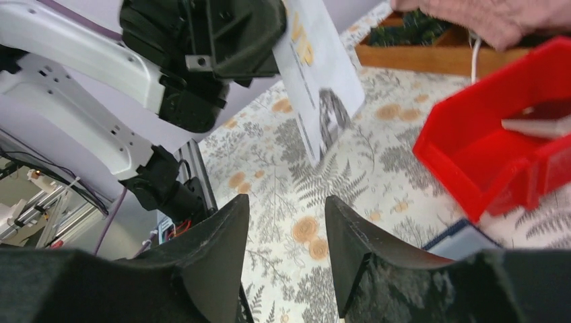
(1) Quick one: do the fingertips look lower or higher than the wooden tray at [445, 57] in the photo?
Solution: lower
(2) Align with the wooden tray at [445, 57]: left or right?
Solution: right
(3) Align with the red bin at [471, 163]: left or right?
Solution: right
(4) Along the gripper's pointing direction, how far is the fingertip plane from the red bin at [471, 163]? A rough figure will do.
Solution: 0.14m
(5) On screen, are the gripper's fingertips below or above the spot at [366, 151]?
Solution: below
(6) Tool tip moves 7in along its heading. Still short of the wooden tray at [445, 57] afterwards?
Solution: yep
